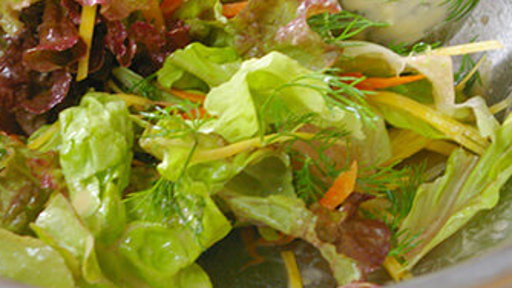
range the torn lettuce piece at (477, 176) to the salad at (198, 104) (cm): 9.2
